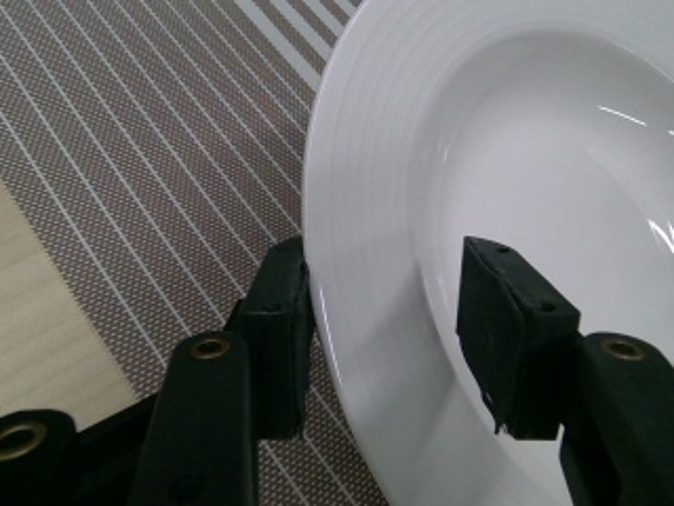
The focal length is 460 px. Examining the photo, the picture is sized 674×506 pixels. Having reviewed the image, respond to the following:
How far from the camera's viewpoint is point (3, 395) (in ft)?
0.480

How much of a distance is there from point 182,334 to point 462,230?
0.107 m

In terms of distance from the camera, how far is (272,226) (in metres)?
0.204

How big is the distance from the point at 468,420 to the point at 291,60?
232mm

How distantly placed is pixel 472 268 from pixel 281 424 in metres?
0.046

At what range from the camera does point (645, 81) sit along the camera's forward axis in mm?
165

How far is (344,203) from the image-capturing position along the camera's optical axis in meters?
0.096

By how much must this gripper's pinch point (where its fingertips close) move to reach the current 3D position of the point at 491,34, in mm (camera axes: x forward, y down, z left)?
(22, -73, -33)

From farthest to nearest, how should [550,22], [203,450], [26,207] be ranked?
[26,207], [550,22], [203,450]

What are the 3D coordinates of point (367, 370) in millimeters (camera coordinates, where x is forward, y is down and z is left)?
(88, 22, -6)

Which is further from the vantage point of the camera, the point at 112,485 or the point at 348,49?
the point at 348,49

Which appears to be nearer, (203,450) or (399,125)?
(203,450)

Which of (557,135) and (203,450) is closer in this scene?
(203,450)

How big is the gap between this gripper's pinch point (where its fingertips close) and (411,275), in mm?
16

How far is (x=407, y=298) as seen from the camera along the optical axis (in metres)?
0.096

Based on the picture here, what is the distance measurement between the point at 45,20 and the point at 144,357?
179 mm

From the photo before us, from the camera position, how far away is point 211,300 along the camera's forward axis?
180 mm

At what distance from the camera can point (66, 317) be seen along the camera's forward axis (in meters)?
0.163

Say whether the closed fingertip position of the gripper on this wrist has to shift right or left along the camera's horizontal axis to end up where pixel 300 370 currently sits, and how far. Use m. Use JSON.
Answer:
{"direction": "left", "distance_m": 0.020}

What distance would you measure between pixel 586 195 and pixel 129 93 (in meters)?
0.205

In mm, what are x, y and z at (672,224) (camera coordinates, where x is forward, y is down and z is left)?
(172, -11, -130)

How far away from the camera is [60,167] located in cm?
19.0

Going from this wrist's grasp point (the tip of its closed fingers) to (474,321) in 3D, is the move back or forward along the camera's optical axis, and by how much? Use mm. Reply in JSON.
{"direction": "back", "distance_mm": 24}

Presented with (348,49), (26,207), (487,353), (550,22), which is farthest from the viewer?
(26,207)

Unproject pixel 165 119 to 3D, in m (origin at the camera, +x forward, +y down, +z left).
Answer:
(0.218, -0.063, 0.081)

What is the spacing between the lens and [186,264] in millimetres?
184
